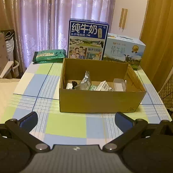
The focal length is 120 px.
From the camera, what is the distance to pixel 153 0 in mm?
577

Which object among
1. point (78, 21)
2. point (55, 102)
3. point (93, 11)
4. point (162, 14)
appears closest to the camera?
point (55, 102)

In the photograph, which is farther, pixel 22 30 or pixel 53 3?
pixel 22 30

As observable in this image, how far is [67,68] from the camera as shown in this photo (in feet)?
1.852

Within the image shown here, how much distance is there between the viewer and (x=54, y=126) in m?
0.403

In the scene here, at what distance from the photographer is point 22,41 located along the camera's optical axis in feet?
4.688

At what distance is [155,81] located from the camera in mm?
1082

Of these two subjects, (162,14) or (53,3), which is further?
(53,3)

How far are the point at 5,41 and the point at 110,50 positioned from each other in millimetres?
1235

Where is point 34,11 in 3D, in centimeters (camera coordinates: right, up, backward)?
(-66.7, 99.6, -123.4)

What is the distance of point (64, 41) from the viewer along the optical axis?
5.139 feet

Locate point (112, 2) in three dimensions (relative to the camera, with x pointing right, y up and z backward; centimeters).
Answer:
(36.8, 107.8, -122.4)

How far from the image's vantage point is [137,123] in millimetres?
88

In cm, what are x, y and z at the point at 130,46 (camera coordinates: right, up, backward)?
(28.3, 24.7, -68.2)

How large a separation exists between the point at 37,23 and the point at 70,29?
42.23 inches

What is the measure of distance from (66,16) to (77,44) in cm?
98.7

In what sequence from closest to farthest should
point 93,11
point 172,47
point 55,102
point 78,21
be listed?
point 55,102 → point 78,21 → point 172,47 → point 93,11

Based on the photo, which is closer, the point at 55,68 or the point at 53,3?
the point at 55,68

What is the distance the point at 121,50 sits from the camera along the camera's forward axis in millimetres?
700

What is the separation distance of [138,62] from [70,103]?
0.578 meters

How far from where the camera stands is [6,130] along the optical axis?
0.071 m

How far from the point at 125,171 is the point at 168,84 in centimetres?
119.5

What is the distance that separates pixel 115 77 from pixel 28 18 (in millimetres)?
1428
